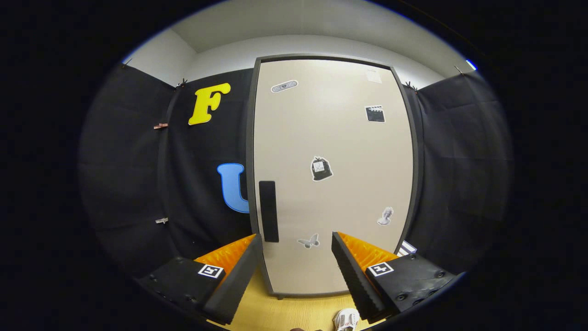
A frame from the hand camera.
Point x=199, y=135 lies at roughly 0.716 m from the camera.
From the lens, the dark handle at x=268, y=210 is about 0.282 m away.
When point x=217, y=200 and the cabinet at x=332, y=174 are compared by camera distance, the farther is point x=217, y=200.
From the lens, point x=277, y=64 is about 0.259 m away.
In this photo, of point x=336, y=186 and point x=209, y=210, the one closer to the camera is point x=336, y=186.
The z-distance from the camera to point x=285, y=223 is 0.286 m.
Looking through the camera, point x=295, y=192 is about 0.280 m away.
